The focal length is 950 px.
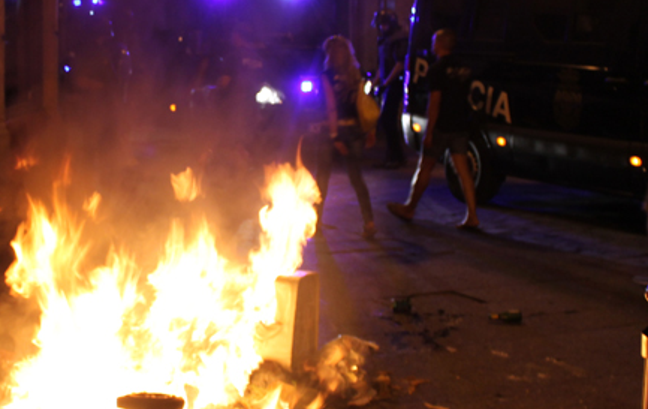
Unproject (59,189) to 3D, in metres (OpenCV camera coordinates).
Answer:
(-2.87, -0.16, 10.36)

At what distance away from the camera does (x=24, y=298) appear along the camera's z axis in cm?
678

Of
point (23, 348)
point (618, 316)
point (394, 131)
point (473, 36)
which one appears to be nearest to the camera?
point (23, 348)

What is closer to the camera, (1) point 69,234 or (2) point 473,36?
(1) point 69,234

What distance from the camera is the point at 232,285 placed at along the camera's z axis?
222 inches

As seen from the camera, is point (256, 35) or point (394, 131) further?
point (256, 35)

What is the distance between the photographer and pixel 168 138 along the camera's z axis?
53.7ft

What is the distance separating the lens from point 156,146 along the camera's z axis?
15.4 meters

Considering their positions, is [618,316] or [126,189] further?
[126,189]

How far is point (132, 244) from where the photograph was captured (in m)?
8.37

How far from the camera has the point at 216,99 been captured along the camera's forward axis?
16.2 metres

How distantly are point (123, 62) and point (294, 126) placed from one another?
3404mm

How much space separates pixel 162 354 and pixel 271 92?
1201 centimetres

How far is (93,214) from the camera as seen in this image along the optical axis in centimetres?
967

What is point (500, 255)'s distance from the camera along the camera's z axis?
858 cm

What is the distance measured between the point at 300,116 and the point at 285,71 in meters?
3.48

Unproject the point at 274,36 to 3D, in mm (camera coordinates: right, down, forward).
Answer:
(-1046, -3550, 20213)

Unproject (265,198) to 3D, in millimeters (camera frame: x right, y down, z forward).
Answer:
(-653, -67, 10681)

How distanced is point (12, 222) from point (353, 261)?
11.1ft

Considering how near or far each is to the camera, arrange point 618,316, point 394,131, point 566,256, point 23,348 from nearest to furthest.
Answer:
point 23,348 → point 618,316 → point 566,256 → point 394,131

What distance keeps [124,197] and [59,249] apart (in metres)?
4.81

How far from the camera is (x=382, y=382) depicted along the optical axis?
17.1 feet

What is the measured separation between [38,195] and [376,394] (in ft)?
19.2
